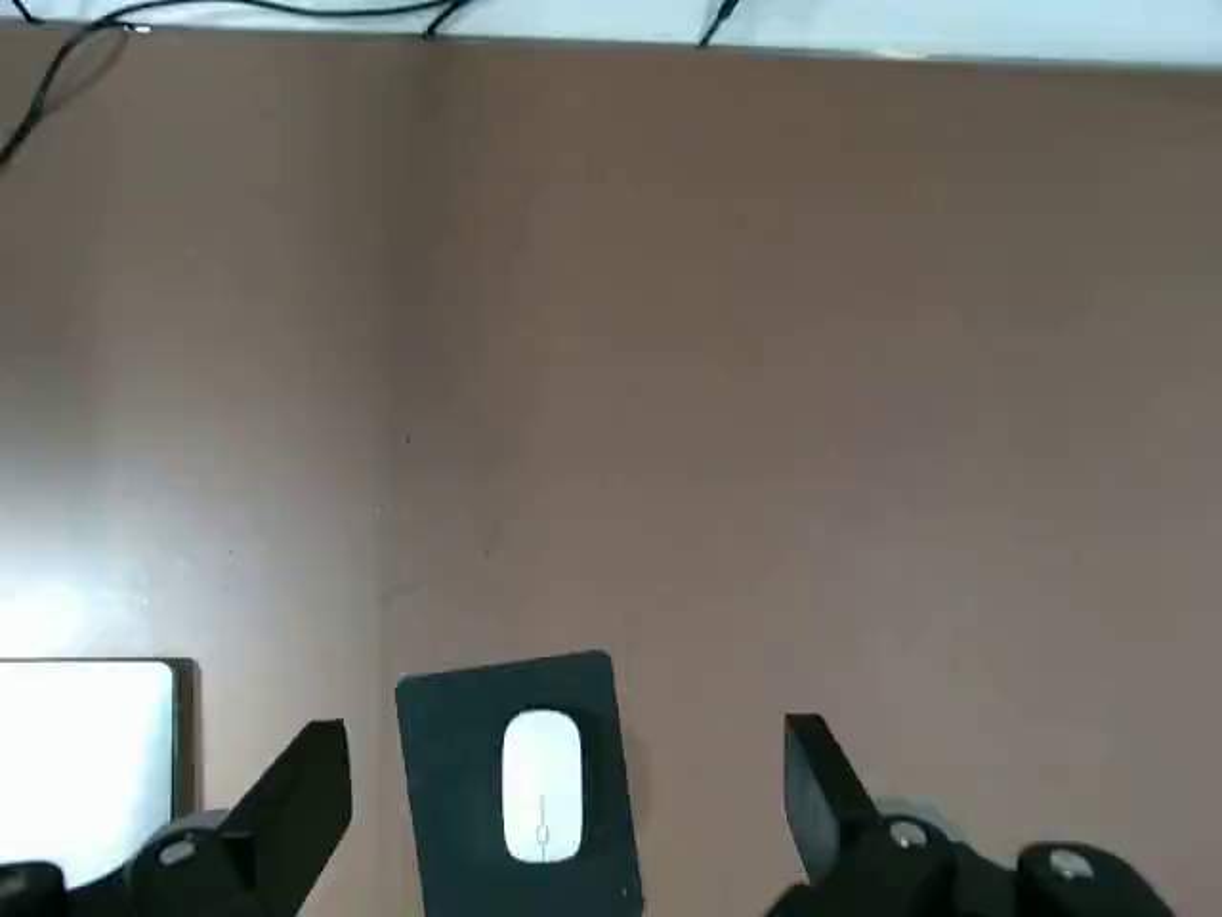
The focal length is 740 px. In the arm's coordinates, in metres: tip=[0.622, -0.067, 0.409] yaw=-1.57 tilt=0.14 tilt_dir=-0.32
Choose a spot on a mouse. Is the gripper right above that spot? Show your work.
Mouse: at (545, 782)
Spot straight below the gripper: (580, 544)
Gap right in the image ≈ -0.025 m
Gap up in the image ≈ -0.163 m
Image right, in the arm's axes = (cos(yaw), sin(yaw)) = (cos(-1.57), sin(-1.57)) = (0.001, -1.000)
Image up, in the arm's axes = (-sin(yaw), cos(yaw)) = (1.000, 0.001)
Move = gap right * image right + gap up * image up = -0.025 * (0.001, -1.000) + (-0.163) * (1.000, 0.001) = (-0.163, 0.025) m
Goal = tip + move = (0.622, -0.067) + (-0.163, 0.025) = (0.459, -0.042) m
Distance to move = sqrt((-0.163)^2 + 0.025^2) = 0.165 m
Lined up (within 0.02 m)? 0.165 >= 0.02, so no
